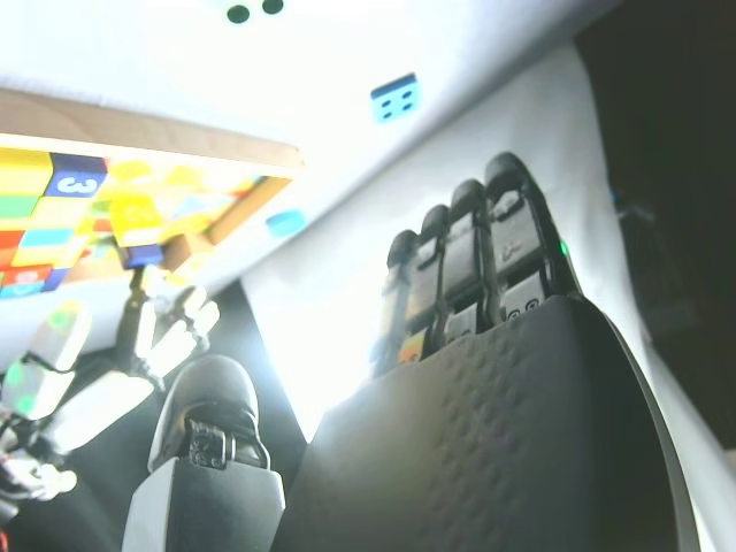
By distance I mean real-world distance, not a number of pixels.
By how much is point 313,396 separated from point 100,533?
1.650ft

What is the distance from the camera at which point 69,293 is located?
0.444 meters

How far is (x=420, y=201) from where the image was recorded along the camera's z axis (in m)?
0.537

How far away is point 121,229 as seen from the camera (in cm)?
31.0

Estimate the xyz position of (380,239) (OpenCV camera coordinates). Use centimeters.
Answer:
(-2.1, -8.2, 57.5)

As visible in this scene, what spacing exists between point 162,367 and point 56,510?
66.1cm

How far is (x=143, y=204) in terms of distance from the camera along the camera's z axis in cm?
30.8

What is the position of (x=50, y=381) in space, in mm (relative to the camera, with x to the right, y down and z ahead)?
(-246, 63, 266)

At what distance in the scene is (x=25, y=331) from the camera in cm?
47.7

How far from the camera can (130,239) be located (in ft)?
1.041

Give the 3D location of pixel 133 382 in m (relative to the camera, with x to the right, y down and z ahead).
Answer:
(-0.210, 0.072, 0.304)

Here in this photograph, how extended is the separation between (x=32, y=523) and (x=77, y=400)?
2.164 ft

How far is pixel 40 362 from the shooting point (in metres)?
0.267

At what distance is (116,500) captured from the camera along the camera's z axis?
2.411 ft

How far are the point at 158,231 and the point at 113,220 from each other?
3.3 centimetres

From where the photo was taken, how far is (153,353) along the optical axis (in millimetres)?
320
